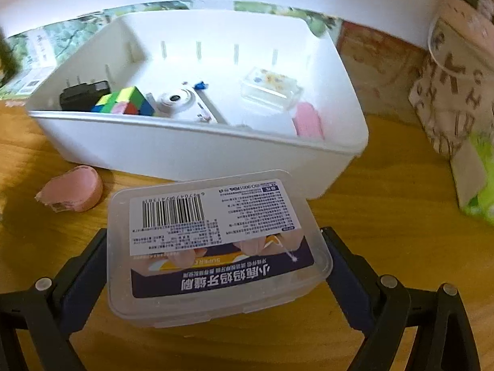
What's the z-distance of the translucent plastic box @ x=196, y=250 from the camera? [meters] 0.090
